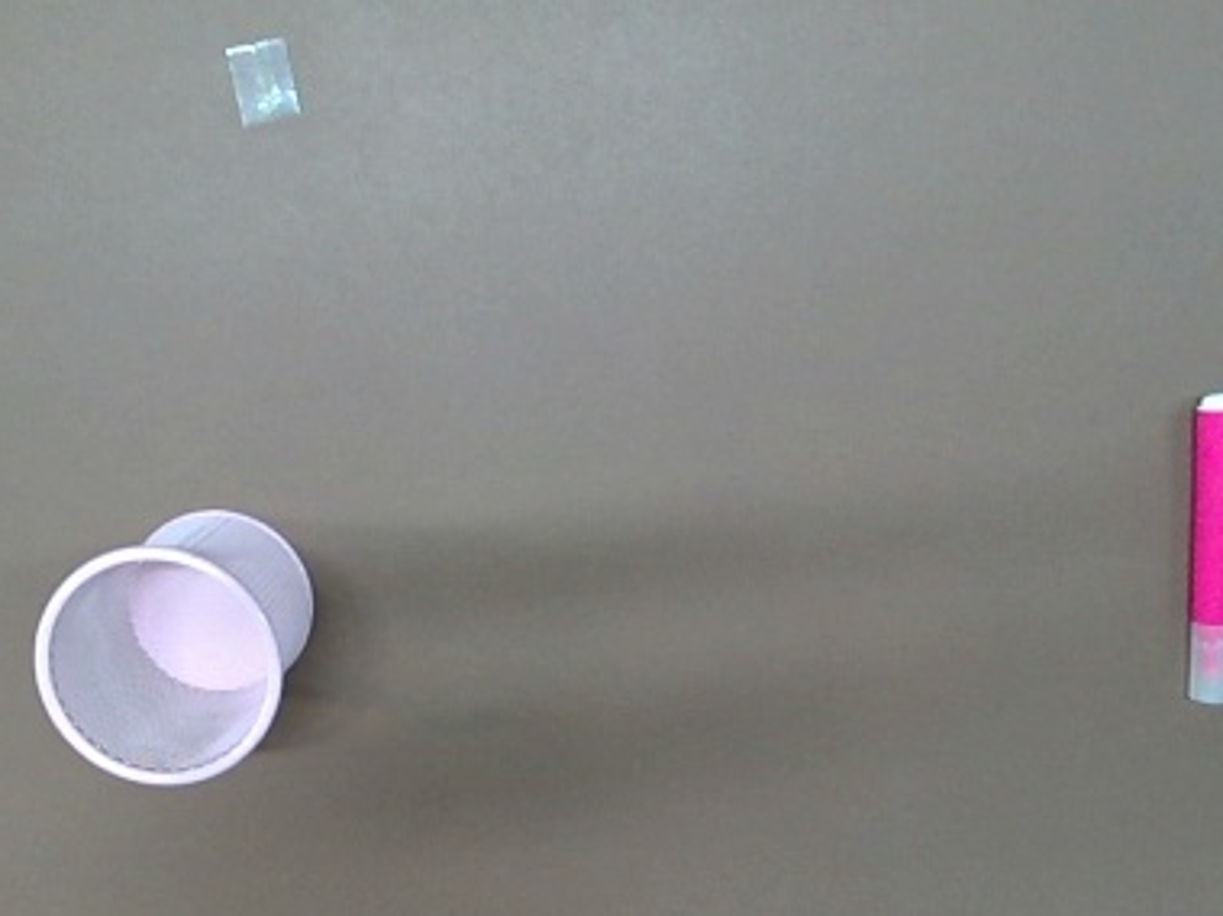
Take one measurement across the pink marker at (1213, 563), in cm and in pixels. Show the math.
True size ≈ 13.3 cm
Endpoints: (1209, 701), (1219, 395)
Apparent size = √((1219 - 1209)² + (701 - 395)²) = 306 px
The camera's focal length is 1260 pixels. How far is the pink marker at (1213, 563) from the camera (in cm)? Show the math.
Distance from the camera = focal length · true size / apparent size = 1260 · 13.3 / 306 = 54.8 cm
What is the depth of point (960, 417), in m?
0.52
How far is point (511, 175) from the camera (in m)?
0.50
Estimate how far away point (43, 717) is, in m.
0.57
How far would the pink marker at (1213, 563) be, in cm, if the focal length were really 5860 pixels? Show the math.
Distance from the camera = focal length · true size / apparent size = 5860 · 13.3 / 306 = 254.7 cm
